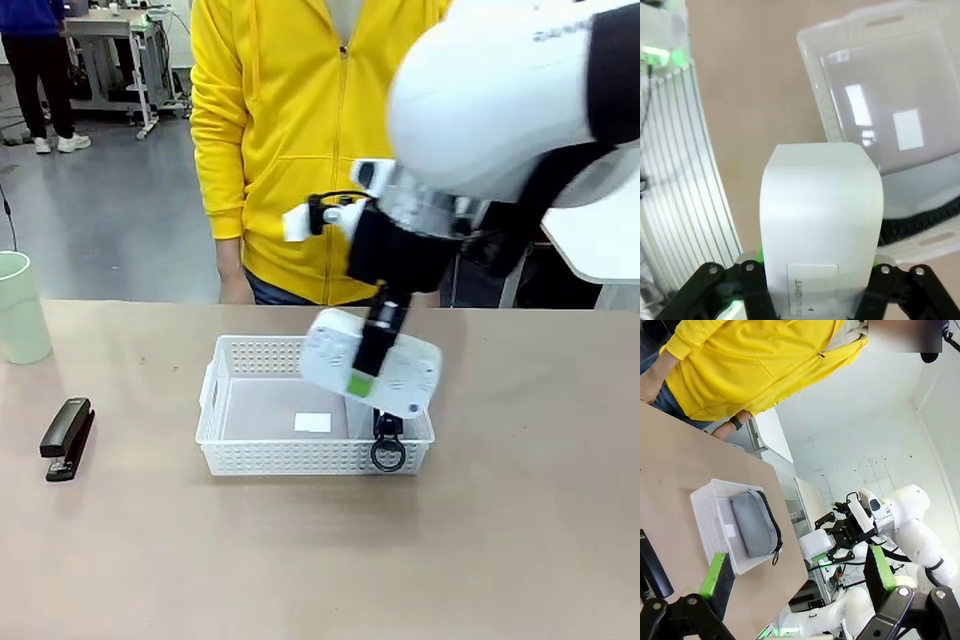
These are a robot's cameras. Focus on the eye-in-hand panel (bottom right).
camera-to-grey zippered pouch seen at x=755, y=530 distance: 26.5 inches
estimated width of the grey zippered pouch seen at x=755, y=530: 4.2 inches
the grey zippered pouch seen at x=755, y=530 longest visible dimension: 7.4 inches
